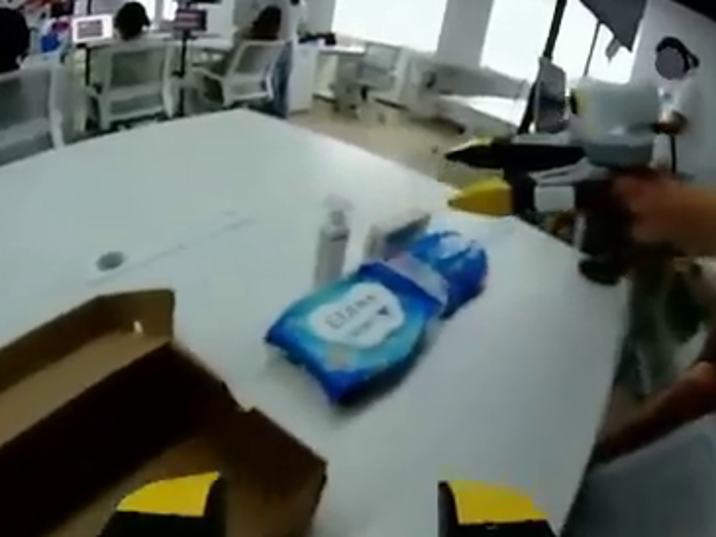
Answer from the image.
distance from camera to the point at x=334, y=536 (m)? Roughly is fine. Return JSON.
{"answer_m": 0.27}

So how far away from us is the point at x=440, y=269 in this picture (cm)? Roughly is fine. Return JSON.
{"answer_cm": 52}

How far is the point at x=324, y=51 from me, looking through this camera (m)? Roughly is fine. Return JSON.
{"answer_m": 4.19}

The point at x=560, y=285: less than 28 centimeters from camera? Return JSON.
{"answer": false}

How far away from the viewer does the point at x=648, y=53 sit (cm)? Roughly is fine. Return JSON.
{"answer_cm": 302}

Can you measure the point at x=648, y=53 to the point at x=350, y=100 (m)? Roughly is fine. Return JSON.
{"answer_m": 3.44}

